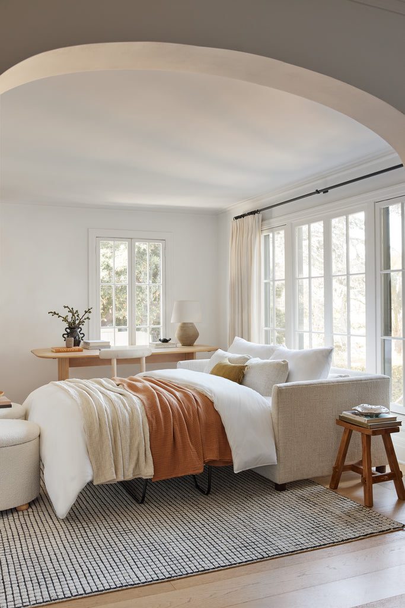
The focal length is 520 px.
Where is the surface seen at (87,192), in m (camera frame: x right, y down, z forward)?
(-1.32, -1.27, 5.91)

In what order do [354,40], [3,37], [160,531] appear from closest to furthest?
[3,37], [354,40], [160,531]

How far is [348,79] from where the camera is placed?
204 cm

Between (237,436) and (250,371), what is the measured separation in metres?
1.02

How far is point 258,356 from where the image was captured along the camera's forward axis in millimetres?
4926

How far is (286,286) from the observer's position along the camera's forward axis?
5801mm

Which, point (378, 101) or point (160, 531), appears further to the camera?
point (160, 531)

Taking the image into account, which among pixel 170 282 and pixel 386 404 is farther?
pixel 170 282

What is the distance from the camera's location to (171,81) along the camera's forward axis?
2.98 meters

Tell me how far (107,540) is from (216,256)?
5.14m

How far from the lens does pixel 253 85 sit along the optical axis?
3049 mm

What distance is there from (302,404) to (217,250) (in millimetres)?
4173

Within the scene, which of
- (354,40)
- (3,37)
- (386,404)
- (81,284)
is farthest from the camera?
(81,284)

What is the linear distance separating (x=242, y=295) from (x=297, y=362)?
228 centimetres

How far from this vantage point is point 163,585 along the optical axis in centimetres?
238

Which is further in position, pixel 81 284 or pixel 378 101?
pixel 81 284

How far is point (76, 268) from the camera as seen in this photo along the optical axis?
264 inches

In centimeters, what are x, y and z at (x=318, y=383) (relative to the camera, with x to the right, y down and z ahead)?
(83, 57, 371)

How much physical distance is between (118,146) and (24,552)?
3038mm

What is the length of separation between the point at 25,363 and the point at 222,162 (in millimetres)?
3562

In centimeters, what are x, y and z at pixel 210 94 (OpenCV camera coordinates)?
(5, -130, 319)

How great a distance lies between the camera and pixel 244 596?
2.27 m

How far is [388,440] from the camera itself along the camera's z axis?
3.42 metres
